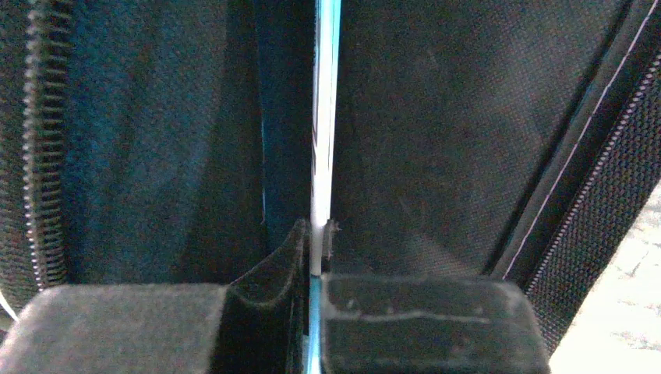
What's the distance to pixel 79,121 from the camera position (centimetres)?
11.3 cm
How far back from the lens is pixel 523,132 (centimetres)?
12.6 cm
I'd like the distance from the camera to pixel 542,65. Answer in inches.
4.7 in
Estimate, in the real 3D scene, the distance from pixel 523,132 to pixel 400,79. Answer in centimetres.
5.9 cm
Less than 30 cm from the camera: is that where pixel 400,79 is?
yep
